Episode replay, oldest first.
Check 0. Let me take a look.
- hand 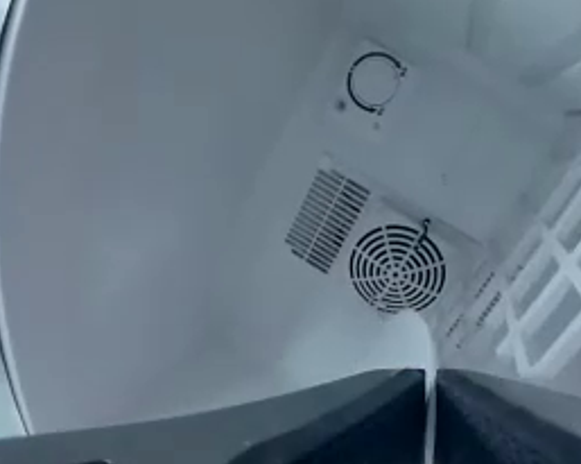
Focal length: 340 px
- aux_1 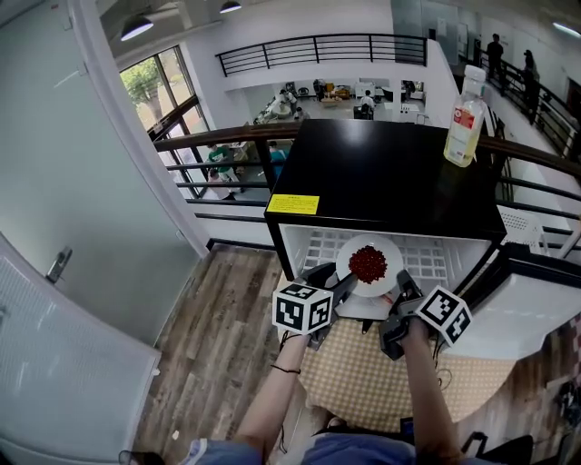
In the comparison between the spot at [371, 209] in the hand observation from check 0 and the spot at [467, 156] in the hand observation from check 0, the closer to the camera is the spot at [467, 156] in the hand observation from check 0.
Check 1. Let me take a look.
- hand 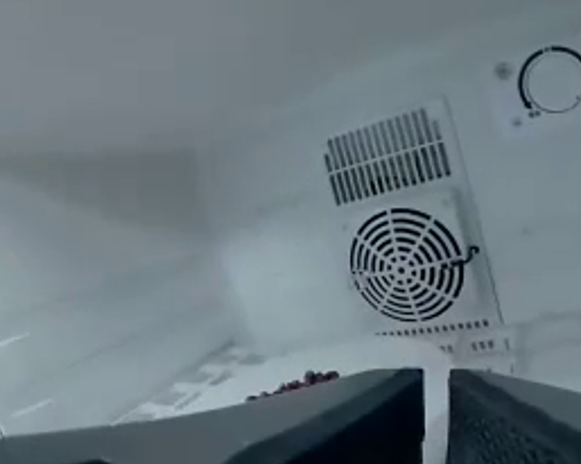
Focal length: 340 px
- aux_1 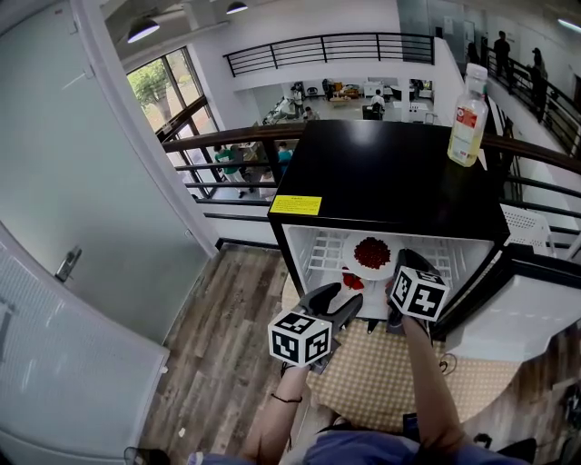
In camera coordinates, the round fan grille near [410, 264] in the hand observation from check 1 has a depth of 21.1 centimetres.
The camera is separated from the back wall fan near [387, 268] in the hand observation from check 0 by 27.2 centimetres.
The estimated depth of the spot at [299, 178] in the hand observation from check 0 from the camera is 29.5 centimetres.
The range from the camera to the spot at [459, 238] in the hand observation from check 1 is 19.1 centimetres.
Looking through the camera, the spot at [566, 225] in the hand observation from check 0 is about 11.2 centimetres away.
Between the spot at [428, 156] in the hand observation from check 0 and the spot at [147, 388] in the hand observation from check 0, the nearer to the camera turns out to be the spot at [428, 156] in the hand observation from check 0.
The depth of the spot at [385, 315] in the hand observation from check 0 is 29.4 centimetres.
